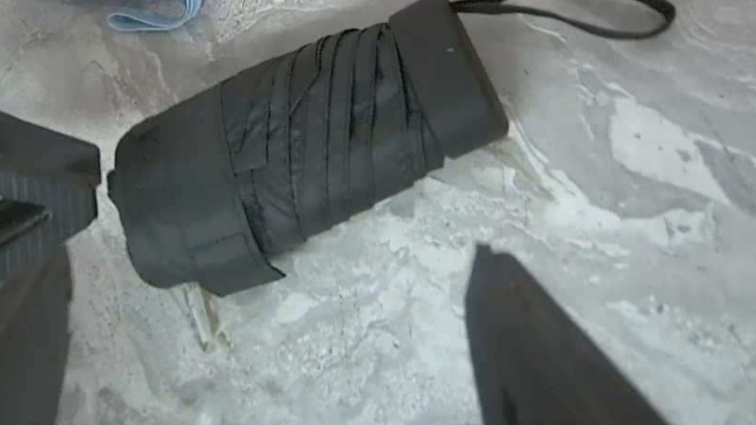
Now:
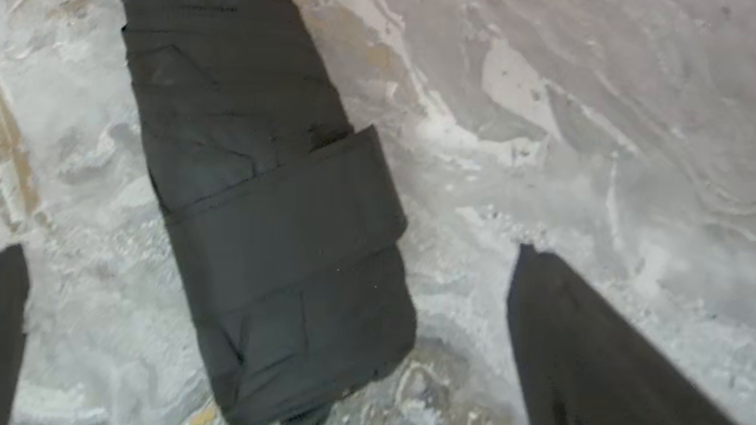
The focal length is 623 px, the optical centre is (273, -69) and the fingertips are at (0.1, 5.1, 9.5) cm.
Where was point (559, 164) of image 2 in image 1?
[736, 237]
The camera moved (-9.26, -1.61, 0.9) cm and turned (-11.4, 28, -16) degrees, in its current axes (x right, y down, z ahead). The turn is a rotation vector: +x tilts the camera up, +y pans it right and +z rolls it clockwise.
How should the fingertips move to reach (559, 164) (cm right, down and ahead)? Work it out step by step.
Same point in image 1: (736, 237)
Lens distortion: small
With the camera's turn undone = (736, 237) rotated by (11.4, -28, 16) degrees = (294, 110)
Shift in x = 294 - 559 = -265 px
Pixels from centre = 294 - 273 = 21 px
Depth = (focal length * move right - pixels from centre * move ahead) / shift = (623 * (-9.26) - 21 * 0.9) / (-265) = (-5768.98 - 18.9) / (-265) = -5787.88 / (-265) = 21.8 cm
Right of the camera ~ 10.1 cm
Down from the camera ~ 7.6 cm
From the fingertips = (right, down, depth) - fingertips = (10.1, 7.6, 21.8) - (0.1, 5.1, 9.5) = (10.0, 2.5, 12.3) cm
Would the fingertips close on that exact spot? no
